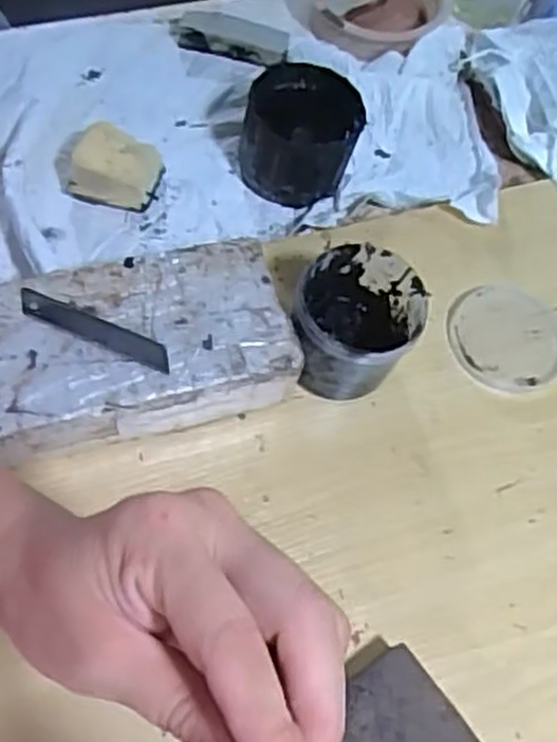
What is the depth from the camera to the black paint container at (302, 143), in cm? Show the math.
Opposite edges: (302, 62), (302, 208)
True span parallel to the image plane ≈ 11.4 cm
Span in the image = 208 - 62 = 146 px
Focal length ≈ 800 px
Depth = focal length × true span / span in the image = 800 × 11.4 / 146 = 62.5 cm
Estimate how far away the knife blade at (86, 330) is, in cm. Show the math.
Opposite edges: (20, 296), (169, 362)
True span parallel to the image plane ≈ 9.8 cm
Span in the image = √((169 - 20)² + (362 - 296)²) = 163 px
Depth = focal length × true span / span in the image = 800 × 9.8 / 163 = 48.1 cm
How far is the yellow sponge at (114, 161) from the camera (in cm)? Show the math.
Opposite edges: (69, 149), (157, 186)
True span parallel to the image plane ≈ 7.3 cm
Span in the image = √((157 - 69)² + (186 - 149)²) = 95 px
Depth = focal length × true span / span in the image = 800 × 7.3 / 95 = 61.5 cm
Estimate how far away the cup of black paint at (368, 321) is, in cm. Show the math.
Opposite edges: (354, 242), (354, 400)
True span parallel to the image plane ≈ 10.5 cm
Span in the image = 400 - 242 = 158 px
Depth = focal length × true span / span in the image = 800 × 10.5 / 158 = 53.2 cm
